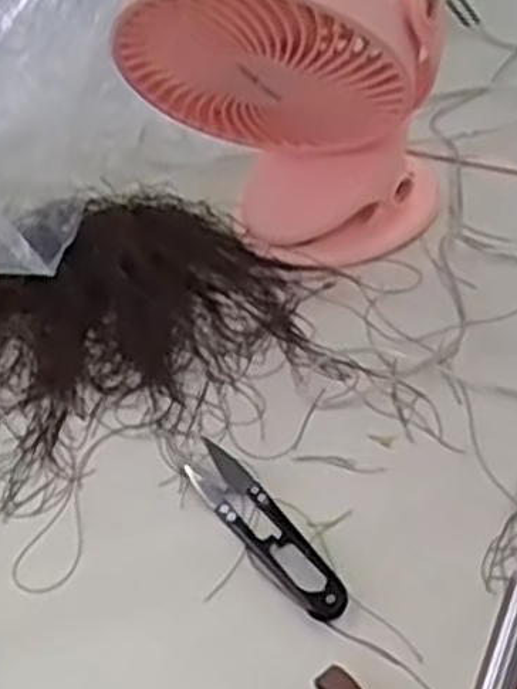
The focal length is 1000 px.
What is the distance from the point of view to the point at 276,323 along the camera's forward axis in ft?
1.612

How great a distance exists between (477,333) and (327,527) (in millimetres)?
131

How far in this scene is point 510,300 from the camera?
49.6 cm

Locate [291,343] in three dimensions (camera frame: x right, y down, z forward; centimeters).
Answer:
(1.6, 0.0, 48.8)

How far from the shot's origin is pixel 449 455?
43.9 centimetres

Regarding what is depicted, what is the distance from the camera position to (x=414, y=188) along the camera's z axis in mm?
542

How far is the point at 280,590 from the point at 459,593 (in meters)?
0.070

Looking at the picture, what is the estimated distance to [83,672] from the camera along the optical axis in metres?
0.378

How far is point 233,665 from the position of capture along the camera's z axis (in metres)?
0.375

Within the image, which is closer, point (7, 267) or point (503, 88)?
point (7, 267)

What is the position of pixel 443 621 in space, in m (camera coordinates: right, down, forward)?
(0.071, 0.106, 0.381)

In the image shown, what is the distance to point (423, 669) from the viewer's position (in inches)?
14.49

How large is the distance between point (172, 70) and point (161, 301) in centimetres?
10.8

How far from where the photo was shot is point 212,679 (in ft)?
1.219

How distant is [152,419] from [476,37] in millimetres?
370

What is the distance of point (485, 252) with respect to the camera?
0.518 m

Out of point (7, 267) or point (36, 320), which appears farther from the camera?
point (36, 320)

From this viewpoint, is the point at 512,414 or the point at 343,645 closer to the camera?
the point at 343,645

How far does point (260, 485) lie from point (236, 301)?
112 millimetres

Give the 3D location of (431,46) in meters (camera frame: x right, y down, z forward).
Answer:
(0.072, -0.125, 0.431)

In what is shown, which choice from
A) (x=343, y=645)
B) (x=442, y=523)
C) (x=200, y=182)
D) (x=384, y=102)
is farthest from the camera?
(x=200, y=182)

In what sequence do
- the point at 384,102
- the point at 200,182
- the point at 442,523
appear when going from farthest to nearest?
the point at 200,182 > the point at 384,102 > the point at 442,523

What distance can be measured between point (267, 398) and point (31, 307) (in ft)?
0.414
